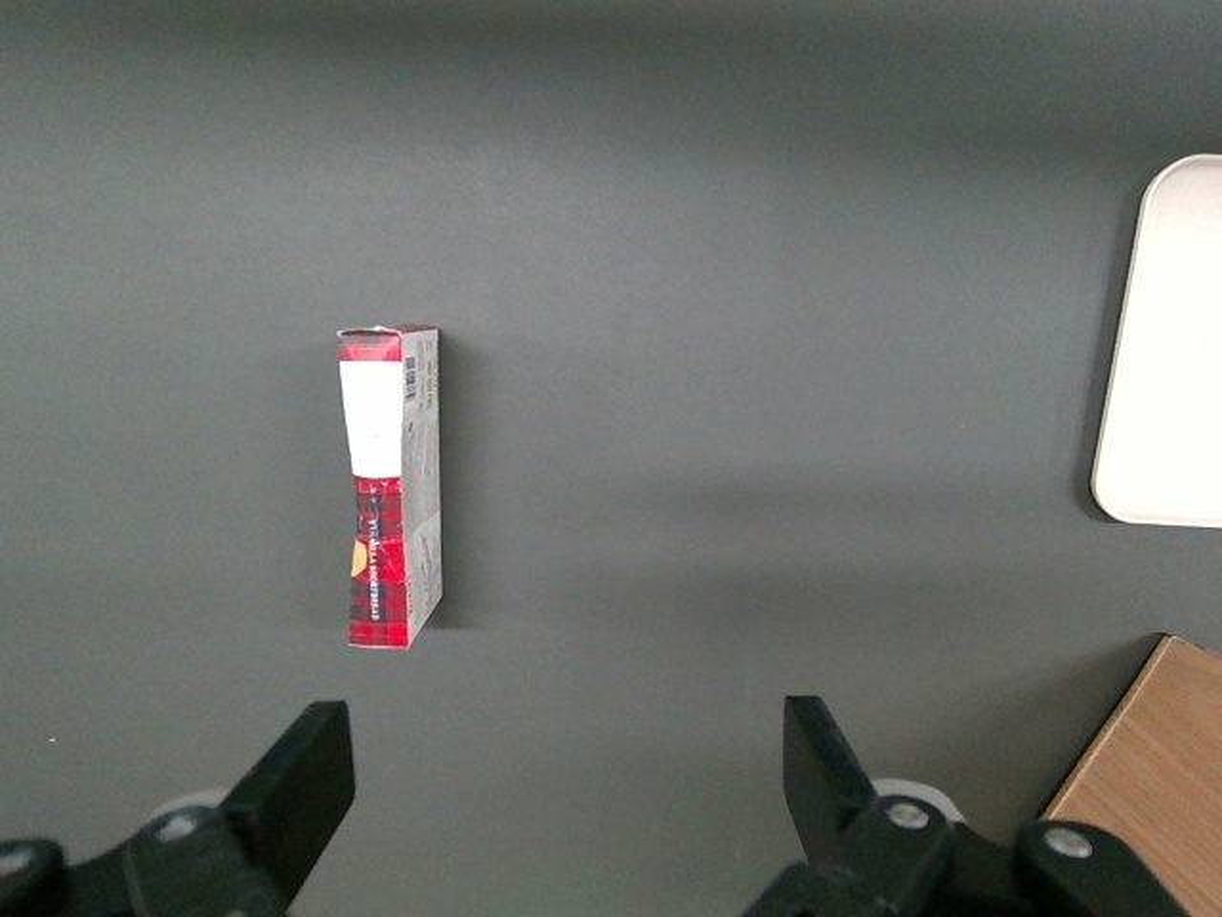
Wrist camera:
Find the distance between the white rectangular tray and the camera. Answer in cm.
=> 55.0 cm.
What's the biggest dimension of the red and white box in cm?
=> 20.4 cm.
